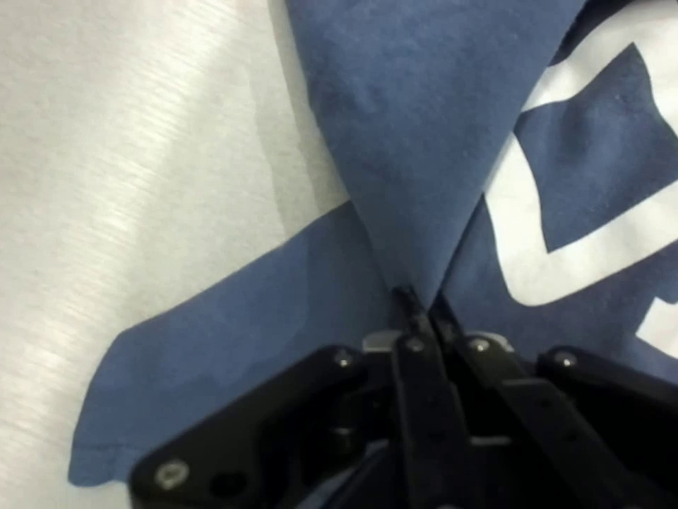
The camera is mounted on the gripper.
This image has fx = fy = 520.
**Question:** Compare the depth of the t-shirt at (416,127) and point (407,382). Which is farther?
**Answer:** t-shirt at (416,127)

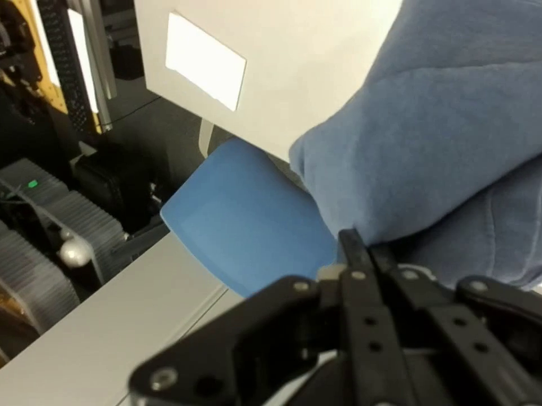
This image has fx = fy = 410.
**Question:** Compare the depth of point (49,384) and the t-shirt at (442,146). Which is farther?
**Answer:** point (49,384)

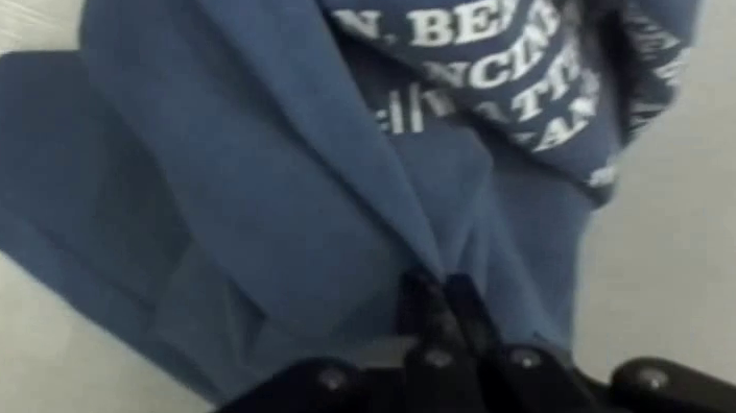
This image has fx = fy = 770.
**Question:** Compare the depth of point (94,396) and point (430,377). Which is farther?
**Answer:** point (94,396)

